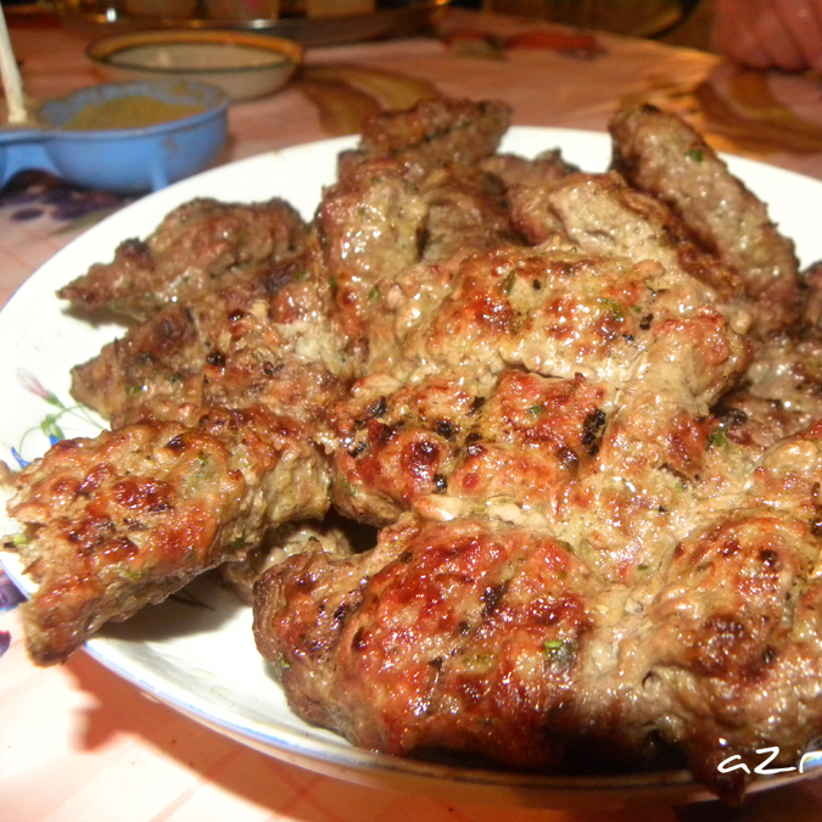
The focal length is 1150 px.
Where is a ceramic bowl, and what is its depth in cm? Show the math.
Pixel: (201, 59)
Edge pixels: (87, 51), (298, 63)
Size in the image = sqrt((298 - 87)^2 + (63 - 51)^2) = 211 px
Real size ≈ 12.5 cm
Distance = focal length * real size / size in the image = 1150 * 12.5 / 211 = 68.1 cm
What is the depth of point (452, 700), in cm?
30.4
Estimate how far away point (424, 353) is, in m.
0.36
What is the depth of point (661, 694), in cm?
30.5
